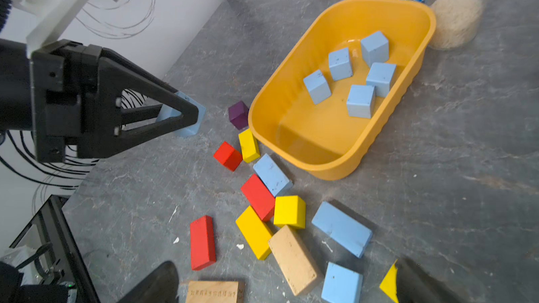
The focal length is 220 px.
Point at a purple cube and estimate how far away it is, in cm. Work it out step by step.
Location: (237, 110)
Edges: (233, 105), (246, 126)
Size in the image = √((246 − 233)² + (126 − 105)²) = 25 px
Actual size ≈ 4.0 cm
Depth = focal length × actual size ÷ size in the image = 220 × 4.0 ÷ 25 = 35.2 cm
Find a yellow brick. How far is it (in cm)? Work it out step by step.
Location: (255, 231)
Edges: (243, 212), (269, 253)
Size in the image = √((269 − 243)² + (253 − 212)²) = 49 px
Actual size ≈ 6.0 cm
Depth = focal length × actual size ÷ size in the image = 220 × 6.0 ÷ 49 = 26.9 cm
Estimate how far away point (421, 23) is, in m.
0.279
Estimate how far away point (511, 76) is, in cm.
25.8
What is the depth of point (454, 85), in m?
0.280
